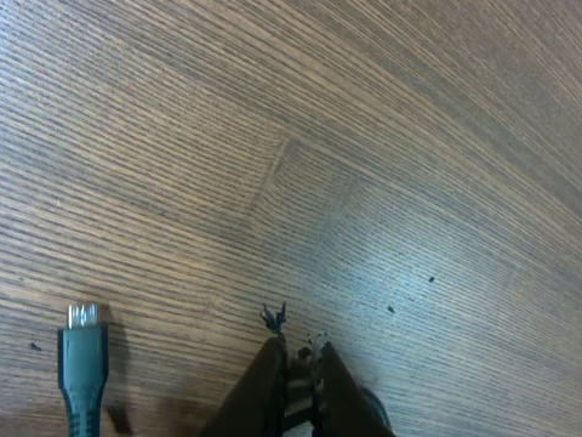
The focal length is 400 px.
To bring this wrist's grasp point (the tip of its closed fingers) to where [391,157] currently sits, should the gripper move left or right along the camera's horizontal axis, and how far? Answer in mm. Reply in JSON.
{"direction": "right", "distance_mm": 45}

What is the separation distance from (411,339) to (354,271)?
0.059 meters

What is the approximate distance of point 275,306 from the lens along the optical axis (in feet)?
0.578

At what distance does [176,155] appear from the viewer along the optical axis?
0.148m

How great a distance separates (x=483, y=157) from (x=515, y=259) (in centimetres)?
7.2

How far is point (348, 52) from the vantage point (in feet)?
0.550

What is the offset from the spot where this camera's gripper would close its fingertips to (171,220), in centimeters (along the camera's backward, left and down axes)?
(-5.7, 4.8, -3.3)

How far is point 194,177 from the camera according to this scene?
152mm

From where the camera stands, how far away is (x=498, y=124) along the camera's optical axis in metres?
0.209

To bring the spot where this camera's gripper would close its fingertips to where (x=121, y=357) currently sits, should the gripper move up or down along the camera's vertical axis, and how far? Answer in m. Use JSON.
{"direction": "down", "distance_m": 0.020}

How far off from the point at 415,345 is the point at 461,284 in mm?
44

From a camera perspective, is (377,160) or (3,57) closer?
(3,57)

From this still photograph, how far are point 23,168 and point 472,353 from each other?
246 millimetres

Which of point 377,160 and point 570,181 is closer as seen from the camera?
point 377,160

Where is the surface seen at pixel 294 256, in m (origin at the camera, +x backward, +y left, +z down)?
(-0.175, -0.002, 0.017)

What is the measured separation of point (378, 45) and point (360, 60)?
12mm

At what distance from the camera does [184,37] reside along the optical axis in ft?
0.466

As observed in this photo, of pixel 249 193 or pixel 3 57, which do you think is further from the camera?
pixel 249 193

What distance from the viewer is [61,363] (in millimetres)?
137

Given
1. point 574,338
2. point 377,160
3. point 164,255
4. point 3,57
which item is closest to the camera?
point 3,57

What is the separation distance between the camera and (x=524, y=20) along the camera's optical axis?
0.666ft

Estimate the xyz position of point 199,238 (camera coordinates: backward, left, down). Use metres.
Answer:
(-0.157, 0.036, 0.008)

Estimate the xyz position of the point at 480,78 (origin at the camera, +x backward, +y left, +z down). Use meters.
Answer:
(-0.199, -0.098, -0.072)

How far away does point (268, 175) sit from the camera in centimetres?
16.4

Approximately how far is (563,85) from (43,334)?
0.944 feet

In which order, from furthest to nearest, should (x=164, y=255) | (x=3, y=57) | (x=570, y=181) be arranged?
(x=570, y=181)
(x=164, y=255)
(x=3, y=57)

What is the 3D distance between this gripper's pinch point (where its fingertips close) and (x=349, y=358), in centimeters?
11.3
